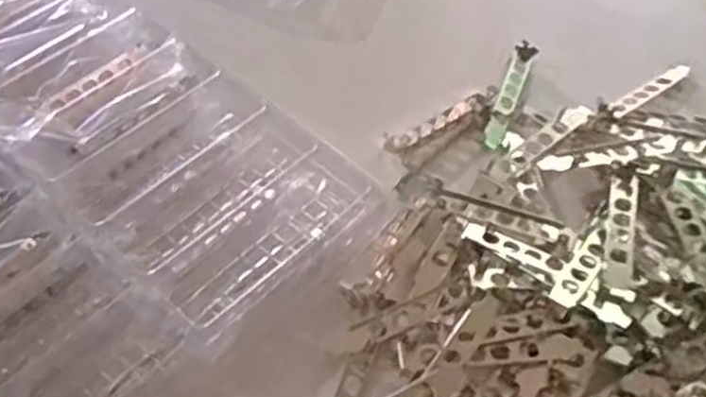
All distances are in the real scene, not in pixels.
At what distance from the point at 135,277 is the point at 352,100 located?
10.52 inches

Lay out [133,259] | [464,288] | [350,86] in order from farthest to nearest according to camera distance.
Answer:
[350,86], [464,288], [133,259]

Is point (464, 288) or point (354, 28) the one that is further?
point (354, 28)

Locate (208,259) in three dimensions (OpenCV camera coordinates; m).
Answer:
(-0.101, 0.043, 0.503)

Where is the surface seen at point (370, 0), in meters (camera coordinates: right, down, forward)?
(0.013, -0.195, 0.751)

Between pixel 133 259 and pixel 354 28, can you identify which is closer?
pixel 133 259

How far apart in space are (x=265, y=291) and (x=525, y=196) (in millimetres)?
234

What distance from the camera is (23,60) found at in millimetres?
557

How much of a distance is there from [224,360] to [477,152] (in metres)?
0.292

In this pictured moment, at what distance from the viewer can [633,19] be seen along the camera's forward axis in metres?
0.780

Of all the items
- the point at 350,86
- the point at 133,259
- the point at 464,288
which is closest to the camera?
the point at 133,259

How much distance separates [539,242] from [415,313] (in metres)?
0.114

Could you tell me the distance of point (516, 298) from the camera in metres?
0.531

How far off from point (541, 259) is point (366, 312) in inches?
5.18

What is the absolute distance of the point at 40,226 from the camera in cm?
49.2

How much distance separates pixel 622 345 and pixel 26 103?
1.505 feet

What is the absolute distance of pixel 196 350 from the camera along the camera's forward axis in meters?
0.462

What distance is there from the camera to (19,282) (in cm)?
45.9

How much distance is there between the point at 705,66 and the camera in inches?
29.18

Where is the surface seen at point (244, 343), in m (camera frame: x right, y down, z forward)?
(-0.073, 0.097, 0.482)

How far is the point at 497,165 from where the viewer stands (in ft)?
2.025

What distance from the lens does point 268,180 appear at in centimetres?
54.8
